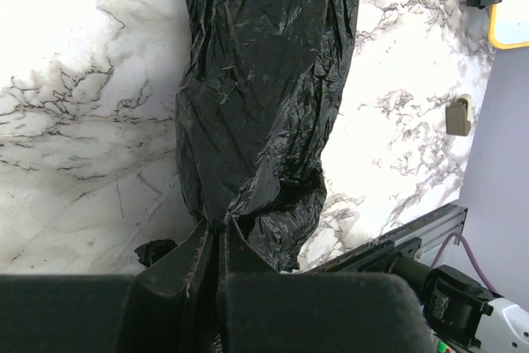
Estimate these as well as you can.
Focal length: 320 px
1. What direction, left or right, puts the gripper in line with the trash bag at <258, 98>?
right
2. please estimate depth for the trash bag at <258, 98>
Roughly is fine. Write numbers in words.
fifteen centimetres
